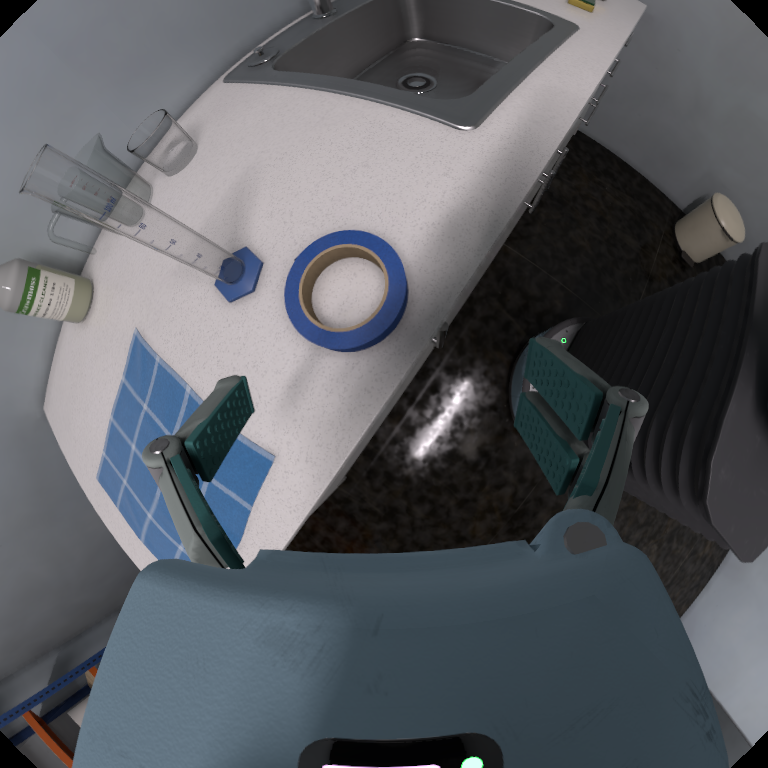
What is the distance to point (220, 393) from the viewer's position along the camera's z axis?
0.111 metres

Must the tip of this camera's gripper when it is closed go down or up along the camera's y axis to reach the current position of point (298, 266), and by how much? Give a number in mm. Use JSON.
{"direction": "up", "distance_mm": 111}

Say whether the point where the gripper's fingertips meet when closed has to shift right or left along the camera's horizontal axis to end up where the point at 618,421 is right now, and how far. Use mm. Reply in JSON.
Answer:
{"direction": "right", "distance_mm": 60}

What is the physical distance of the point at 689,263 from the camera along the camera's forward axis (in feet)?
3.044

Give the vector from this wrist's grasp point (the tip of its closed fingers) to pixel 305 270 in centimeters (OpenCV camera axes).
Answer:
(-7.3, -10.6, 13.6)

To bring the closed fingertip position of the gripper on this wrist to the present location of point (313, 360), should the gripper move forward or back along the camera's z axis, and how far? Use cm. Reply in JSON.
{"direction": "forward", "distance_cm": 16.0}

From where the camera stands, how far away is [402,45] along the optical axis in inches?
17.74

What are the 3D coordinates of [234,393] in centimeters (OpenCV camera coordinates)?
(-6.0, 0.4, 11.5)

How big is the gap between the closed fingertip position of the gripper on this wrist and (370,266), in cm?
19.1

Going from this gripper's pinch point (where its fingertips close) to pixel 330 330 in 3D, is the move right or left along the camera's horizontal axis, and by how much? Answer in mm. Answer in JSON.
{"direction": "left", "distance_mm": 47}

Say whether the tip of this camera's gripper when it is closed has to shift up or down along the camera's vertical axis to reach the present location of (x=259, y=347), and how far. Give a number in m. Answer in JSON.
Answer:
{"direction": "up", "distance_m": 0.039}

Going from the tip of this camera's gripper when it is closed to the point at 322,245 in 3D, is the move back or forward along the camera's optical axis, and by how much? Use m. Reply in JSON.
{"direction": "forward", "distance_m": 0.134}

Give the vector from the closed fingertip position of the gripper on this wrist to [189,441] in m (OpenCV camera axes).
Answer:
(-0.063, 0.016, -0.046)

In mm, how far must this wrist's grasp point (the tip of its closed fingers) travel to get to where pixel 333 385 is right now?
164

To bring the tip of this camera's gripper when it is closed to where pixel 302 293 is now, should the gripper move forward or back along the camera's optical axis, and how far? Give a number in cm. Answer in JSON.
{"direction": "forward", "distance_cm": 13.8}

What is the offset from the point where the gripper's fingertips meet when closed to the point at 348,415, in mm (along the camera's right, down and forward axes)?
(-34, 27, 155)

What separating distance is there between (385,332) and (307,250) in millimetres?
109

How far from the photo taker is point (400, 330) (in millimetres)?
278

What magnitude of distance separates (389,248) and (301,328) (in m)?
0.105

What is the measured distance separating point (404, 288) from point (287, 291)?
0.107 meters
